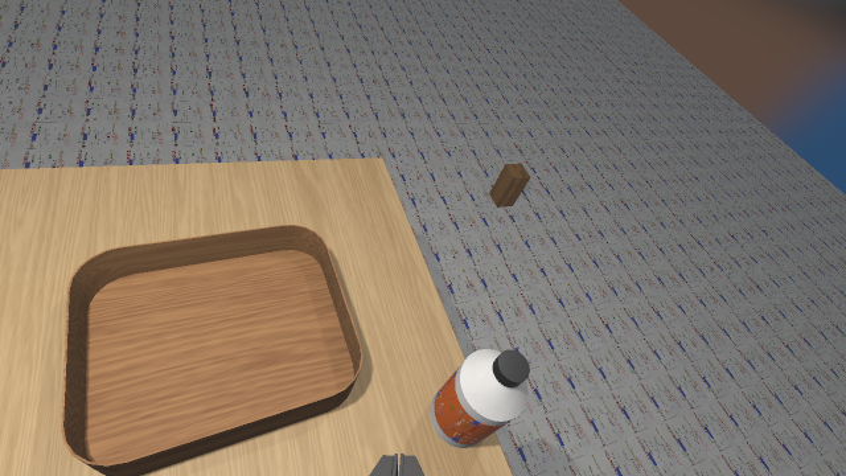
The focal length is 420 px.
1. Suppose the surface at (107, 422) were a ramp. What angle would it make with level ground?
About 0°
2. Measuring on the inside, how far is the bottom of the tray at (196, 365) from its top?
About 0.05 m
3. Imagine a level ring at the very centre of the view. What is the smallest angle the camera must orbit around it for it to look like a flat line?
About 48°
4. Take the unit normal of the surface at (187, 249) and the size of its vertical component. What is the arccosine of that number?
About 90°
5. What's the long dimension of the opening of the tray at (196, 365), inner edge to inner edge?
About 0.25 m
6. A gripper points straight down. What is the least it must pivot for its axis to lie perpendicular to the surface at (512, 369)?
About 0°
